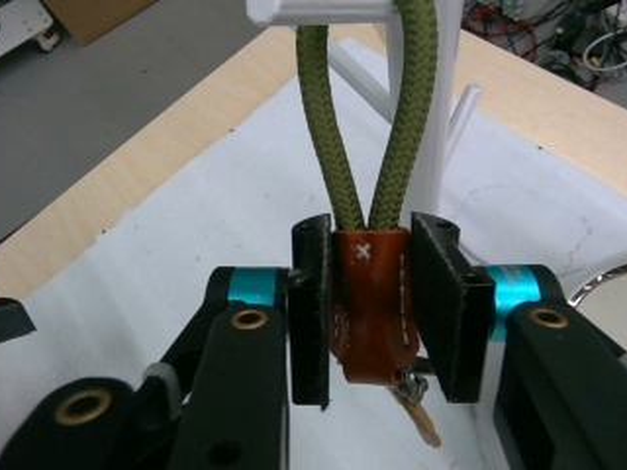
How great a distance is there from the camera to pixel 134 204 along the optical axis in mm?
357

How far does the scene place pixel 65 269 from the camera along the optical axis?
1.067ft

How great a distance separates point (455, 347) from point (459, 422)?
7.15 inches

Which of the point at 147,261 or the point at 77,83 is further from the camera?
the point at 77,83

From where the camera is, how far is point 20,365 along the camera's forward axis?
29.8 cm

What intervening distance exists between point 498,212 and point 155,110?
3.965 ft

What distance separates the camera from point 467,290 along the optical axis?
0.07 meters

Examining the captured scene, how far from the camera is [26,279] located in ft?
1.14

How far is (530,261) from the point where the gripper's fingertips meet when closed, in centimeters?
18.7

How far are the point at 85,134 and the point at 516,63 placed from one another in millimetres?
1277

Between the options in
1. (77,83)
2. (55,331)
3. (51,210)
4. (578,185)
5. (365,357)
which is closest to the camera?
(365,357)

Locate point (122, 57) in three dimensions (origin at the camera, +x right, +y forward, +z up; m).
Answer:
(-0.622, 1.403, 0.580)

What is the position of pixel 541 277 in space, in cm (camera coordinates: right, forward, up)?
(4.3, 7.9, -0.8)

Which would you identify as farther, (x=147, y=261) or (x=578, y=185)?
(x=147, y=261)

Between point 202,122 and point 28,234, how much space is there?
0.579ft

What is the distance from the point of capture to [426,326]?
91 mm

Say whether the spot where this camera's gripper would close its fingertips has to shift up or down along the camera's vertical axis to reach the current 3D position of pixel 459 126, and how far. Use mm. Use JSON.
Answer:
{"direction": "up", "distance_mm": 56}

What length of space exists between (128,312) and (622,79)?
50.43 inches

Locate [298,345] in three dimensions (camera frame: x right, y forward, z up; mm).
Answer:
(-3, 79, -21)

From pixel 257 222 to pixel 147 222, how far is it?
88mm

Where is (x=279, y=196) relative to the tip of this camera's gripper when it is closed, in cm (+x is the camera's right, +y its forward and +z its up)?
(-3.7, 20.4, 3.5)

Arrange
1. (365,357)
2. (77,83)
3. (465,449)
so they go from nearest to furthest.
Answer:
(365,357)
(465,449)
(77,83)

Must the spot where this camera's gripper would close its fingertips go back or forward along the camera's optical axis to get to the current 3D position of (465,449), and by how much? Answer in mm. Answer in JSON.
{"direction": "forward", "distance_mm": 111}

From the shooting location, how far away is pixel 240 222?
0.31 meters

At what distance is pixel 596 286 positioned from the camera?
0.16m

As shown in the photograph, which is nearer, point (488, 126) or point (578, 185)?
point (578, 185)

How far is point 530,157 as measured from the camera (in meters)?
0.29
